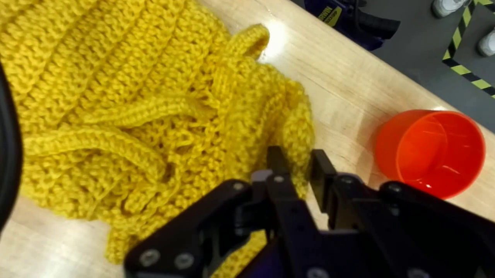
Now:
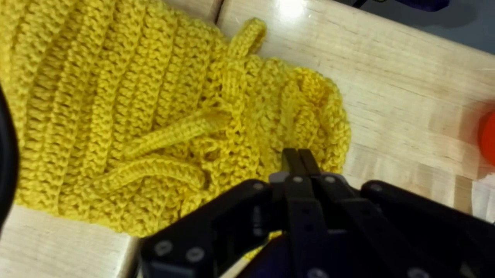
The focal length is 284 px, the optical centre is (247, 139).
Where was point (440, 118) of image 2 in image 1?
[342, 117]
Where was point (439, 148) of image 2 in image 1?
[337, 146]
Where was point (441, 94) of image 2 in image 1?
[346, 94]
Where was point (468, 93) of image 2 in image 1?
[370, 99]
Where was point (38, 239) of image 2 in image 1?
out of view
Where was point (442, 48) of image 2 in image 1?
[353, 51]
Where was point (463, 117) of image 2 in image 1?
[363, 121]
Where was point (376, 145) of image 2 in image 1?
hidden
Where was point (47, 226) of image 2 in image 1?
out of view
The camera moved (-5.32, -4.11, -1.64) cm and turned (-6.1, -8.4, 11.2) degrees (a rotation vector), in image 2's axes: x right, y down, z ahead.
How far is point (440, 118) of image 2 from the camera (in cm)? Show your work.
In image 1: (342, 117)
Lens distortion: small
Corrected for the turn = (342, 117) rotated by (6.1, 8.4, -11.2) degrees = (383, 60)
Disparity in y = 60 − 118 = -58 px
Pixels from centre = 60 − 139 = -79 px
Depth = (focal length × move down − pixels from centre × move ahead) / disparity = (284 × (-4.11) − (-79) × (-1.64)) / (-58) = (-1167.24 − 129.56) / (-58) = -1296.8 / (-58) = 22.4 cm
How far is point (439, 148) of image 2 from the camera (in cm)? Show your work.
In image 1: (337, 146)
Lens distortion: small
Corrected for the turn = (337, 146) rotated by (6.1, 8.4, -11.2) degrees = (383, 92)
Disparity in x = 383 − 439 = -56 px
Pixels from centre = 383 − 247 = 136 px
Depth = (focal length × move right − pixels from centre × move ahead) / disparity = (284 × (-5.32) − 136 × (-1.64)) / (-56) = (-1510.88 − (-223.04)) / (-56) = -1287.84 / (-56) = 23.0 cm
